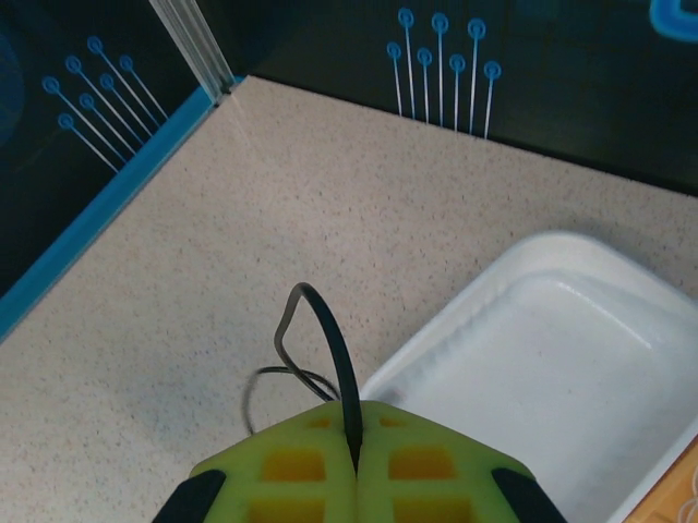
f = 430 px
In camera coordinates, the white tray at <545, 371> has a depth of 34.9 cm.
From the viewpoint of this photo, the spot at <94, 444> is 40.4 cm away.
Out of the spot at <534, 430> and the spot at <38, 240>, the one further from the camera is the spot at <38, 240>.
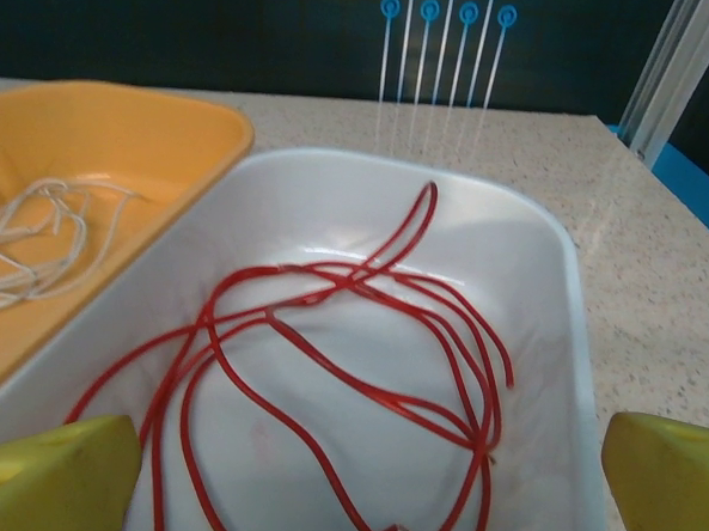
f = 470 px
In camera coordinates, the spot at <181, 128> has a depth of 28.3 cm.
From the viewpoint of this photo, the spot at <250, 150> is 23.9 cm away.
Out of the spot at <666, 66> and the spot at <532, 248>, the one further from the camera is the spot at <666, 66>.
